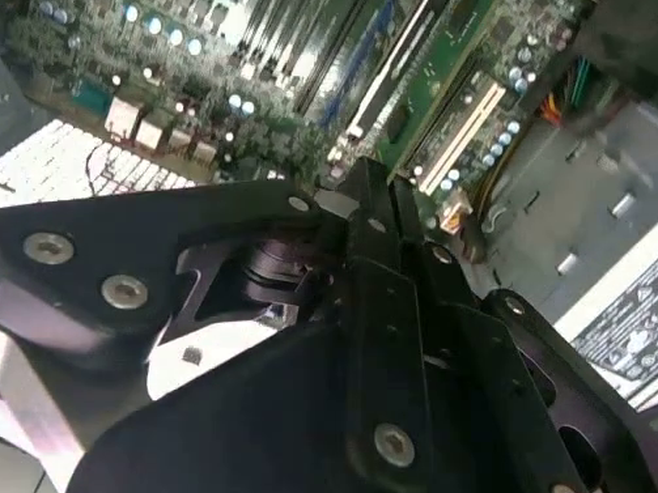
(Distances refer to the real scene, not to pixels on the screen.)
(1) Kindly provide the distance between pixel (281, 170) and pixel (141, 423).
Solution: About 12.3 inches
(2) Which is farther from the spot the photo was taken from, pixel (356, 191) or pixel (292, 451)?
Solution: Pixel (356, 191)
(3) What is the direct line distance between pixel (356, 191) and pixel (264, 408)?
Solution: About 3.5 inches
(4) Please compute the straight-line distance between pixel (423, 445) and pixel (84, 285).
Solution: About 2.0 inches
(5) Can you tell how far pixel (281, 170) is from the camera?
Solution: About 14.4 inches
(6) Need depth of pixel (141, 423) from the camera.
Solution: About 2.5 inches
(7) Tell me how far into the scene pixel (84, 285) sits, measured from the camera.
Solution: About 2.9 inches
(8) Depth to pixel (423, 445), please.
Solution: About 2.7 inches
